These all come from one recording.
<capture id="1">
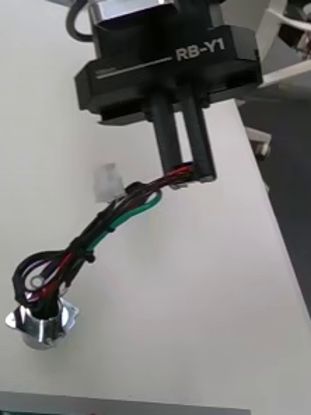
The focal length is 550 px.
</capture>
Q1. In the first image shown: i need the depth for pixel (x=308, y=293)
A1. 1.913 metres.

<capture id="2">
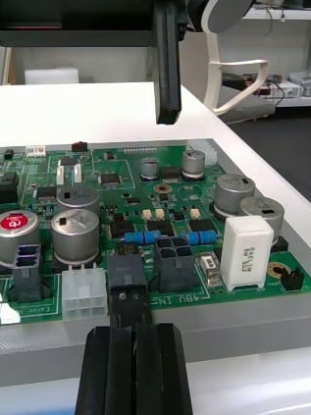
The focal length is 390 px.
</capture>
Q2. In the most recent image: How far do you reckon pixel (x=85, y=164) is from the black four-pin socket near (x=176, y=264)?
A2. 0.116 metres.

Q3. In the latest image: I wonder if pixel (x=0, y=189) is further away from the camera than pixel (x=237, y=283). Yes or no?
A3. Yes.

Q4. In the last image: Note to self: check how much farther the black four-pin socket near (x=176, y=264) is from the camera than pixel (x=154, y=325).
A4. 0.023 metres.

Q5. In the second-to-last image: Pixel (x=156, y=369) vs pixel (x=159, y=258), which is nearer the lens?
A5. Pixel (x=156, y=369).

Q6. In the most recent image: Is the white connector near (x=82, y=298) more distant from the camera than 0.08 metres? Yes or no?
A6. Yes.

